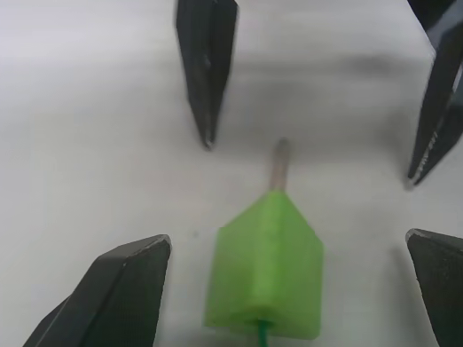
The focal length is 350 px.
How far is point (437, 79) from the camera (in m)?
0.109
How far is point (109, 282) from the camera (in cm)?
6.6
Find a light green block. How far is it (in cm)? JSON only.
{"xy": [269, 252], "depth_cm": 8.1}
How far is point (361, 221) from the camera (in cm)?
11.2
